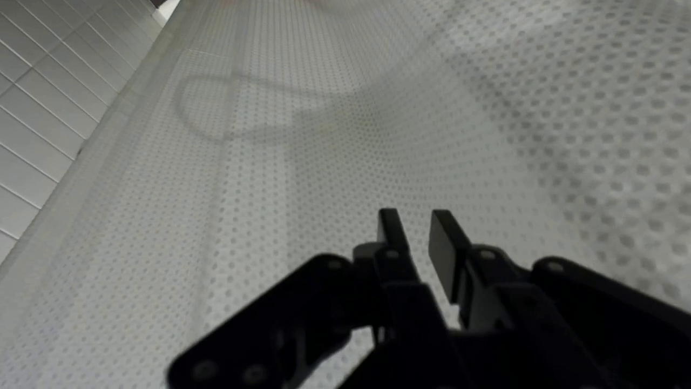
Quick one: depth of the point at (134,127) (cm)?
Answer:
51.9 centimetres
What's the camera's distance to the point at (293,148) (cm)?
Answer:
34.2 centimetres
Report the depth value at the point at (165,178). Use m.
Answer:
0.428 metres
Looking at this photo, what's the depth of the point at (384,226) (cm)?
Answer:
15.1 centimetres
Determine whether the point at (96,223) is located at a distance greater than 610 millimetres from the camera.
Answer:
no
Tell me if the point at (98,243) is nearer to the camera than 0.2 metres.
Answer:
no
